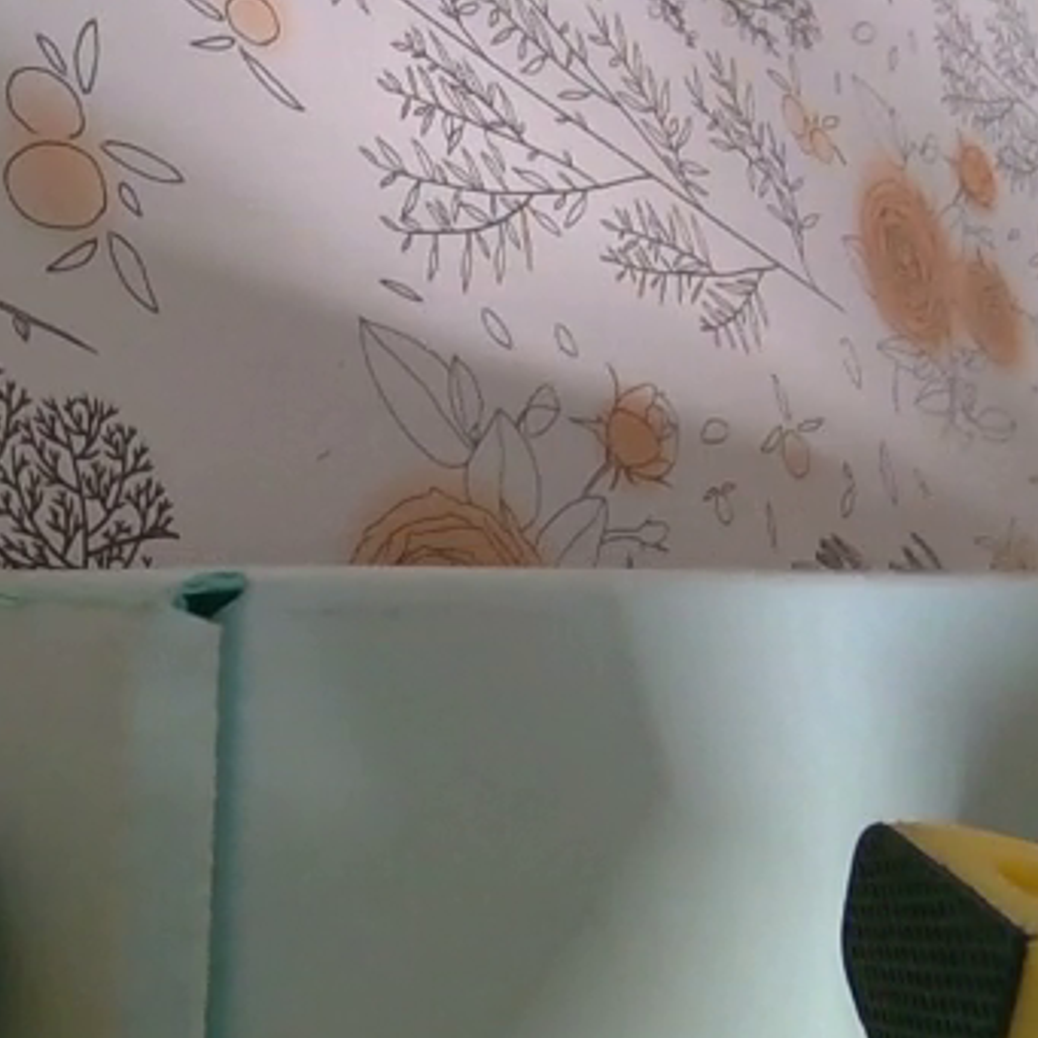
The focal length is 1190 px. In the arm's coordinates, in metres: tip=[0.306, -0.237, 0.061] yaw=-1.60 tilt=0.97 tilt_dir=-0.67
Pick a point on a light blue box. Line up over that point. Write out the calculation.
Light blue box: pixel (360, 872)
Going straight down, the gripper lands at: (398, 883)
Error right in the picture ≈ -0.005 m
Error up in the picture ≈ 0.002 m
Picture right, in the arm's axes = (cos(yaw), sin(yaw)) = (cos(-1.60), sin(-1.60)) = (-0.029, -1.000)
Picture up, in the arm's axes = (-sin(yaw), cos(yaw)) = (1.000, -0.029)
Move = error right · picture right + error up · picture up = -0.005 · (-0.029, -1.000) + 0.002 · (1.000, -0.029) = (0.002, 0.005) m
Goal = tip + move = (0.306, -0.237) + (0.002, 0.005) = (0.308, -0.232) m
Distance to move = √(0.002² + 0.005²) = 0.005 m
Lined up already (within 0.02 m)? 0.005 < 0.02, so yes
